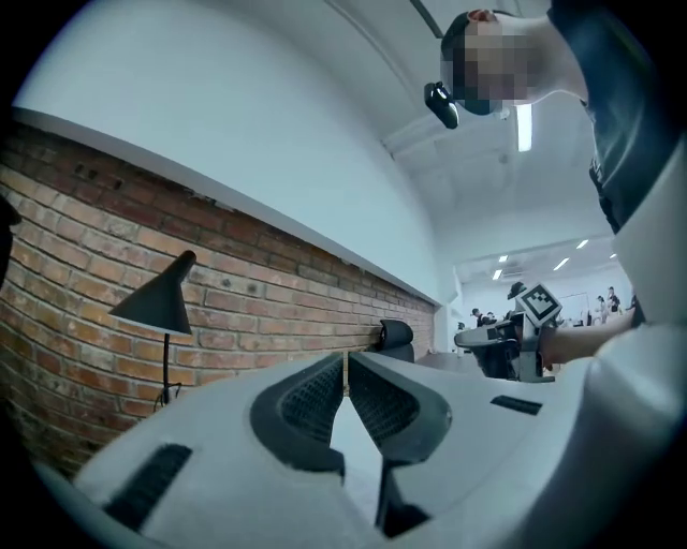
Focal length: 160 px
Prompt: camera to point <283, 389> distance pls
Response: Along the camera's viewing axis, point <283, 389> is 6.2cm out.

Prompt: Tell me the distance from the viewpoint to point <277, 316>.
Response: The distance between the lens and point <277, 316> is 55.6cm.

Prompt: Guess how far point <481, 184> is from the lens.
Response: In this image, the depth of point <481, 184> is roughly 208.9cm.

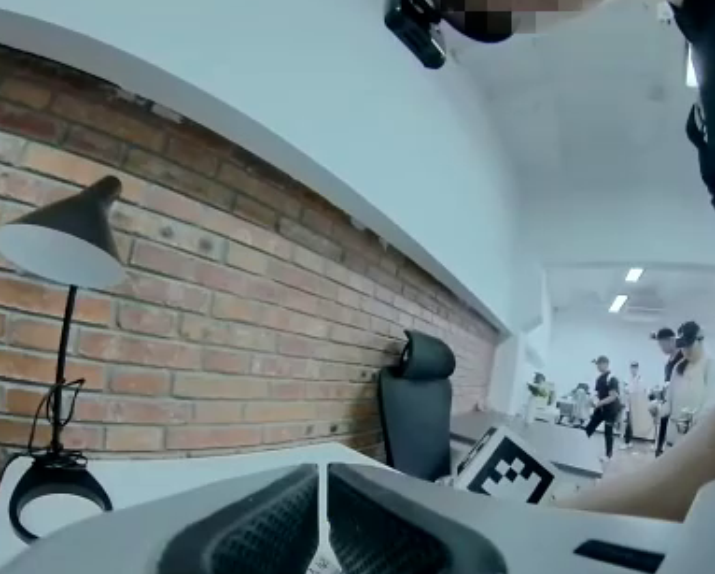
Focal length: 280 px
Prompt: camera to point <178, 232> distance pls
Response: Along the camera's viewing axis, point <178, 232> is 49.9cm out.

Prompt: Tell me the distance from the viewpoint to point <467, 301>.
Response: The distance between the lens and point <467, 301> is 159.1cm.

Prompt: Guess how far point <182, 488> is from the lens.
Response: In this image, the depth of point <182, 488> is roughly 35.2cm.

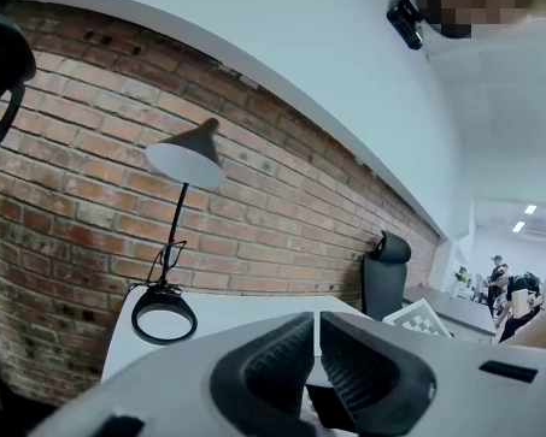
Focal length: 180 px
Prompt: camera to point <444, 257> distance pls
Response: Along the camera's viewing axis, point <444, 257> is 170.3cm out.

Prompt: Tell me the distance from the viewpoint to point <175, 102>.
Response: The distance between the lens and point <175, 102> is 47.2cm.

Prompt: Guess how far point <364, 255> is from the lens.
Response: In this image, the depth of point <364, 255> is roughly 83.5cm.

